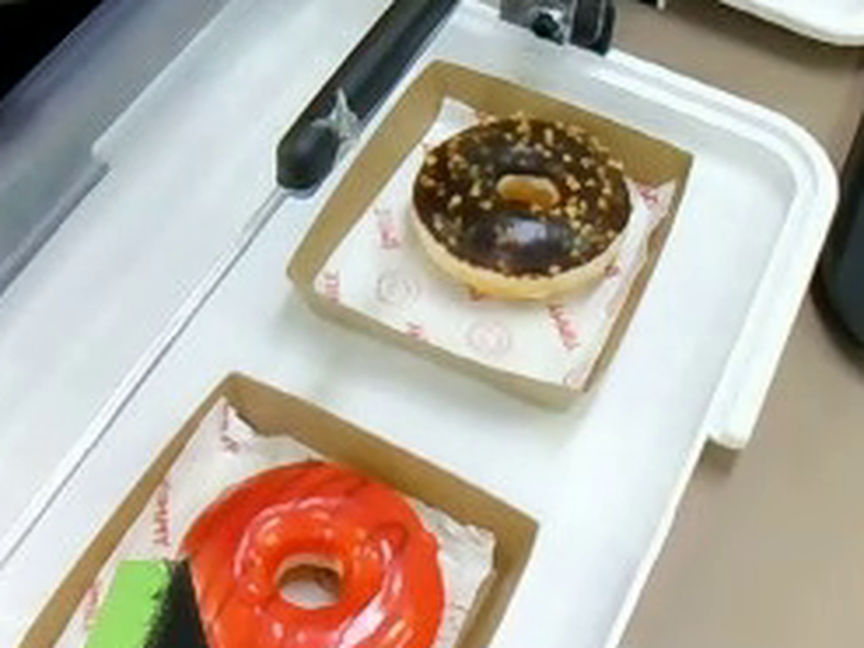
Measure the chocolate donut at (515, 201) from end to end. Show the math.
Real size ~ 9.3 cm
Edge pixels: (414, 208), (631, 208)
Size in the image = 631 - 414 = 217 px
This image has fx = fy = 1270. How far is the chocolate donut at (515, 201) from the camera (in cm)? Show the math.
Distance = focal length * real size / size in the image = 1270 * 9.3 / 217 = 54.4 cm
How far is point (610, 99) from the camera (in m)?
0.597
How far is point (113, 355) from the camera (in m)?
0.497
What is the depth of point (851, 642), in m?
0.442
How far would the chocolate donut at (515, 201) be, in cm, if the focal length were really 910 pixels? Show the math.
Distance = focal length * real size / size in the image = 910 * 9.3 / 217 = 39.0 cm
